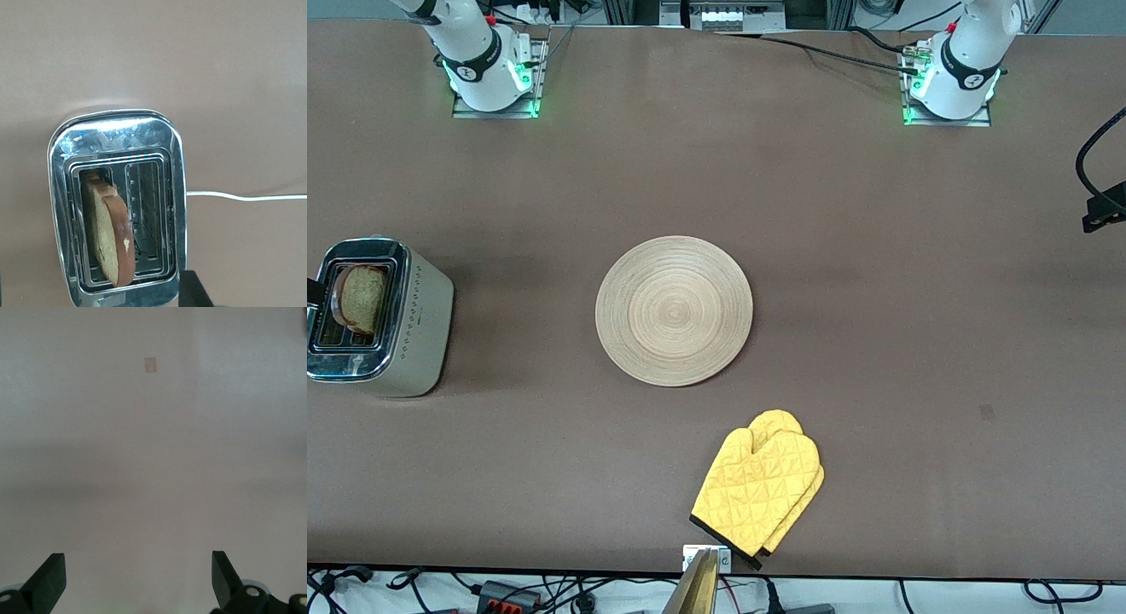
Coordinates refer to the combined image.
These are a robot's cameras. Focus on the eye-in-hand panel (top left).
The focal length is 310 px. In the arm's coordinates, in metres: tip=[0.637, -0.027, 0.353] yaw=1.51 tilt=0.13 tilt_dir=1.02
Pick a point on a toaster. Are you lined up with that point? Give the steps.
Toaster: pixel (66, 213)
Where the gripper would land: (82, 188)
Error right in the picture ≈ -0.020 m
Error up in the picture ≈ -0.024 m
Picture right, in the arm's axes = (cos(yaw), sin(yaw)) = (cos(1.51), sin(1.51)) = (0.061, 0.998)
Picture up, in the arm's axes = (-sin(yaw), cos(yaw)) = (-0.998, 0.061)
Move = error right · picture right + error up · picture up = -0.020 · (0.061, 0.998) + (-0.024) · (-0.998, 0.061) = (0.023, -0.021) m
Target = tip + move = (0.637, -0.027) + (0.023, -0.021) = (0.660, -0.048) m
Distance to move = √(0.023² + (-0.021)²) = 0.031 m
Lined up (within 0.02 m)? 0.031 ≥ 0.02, so no
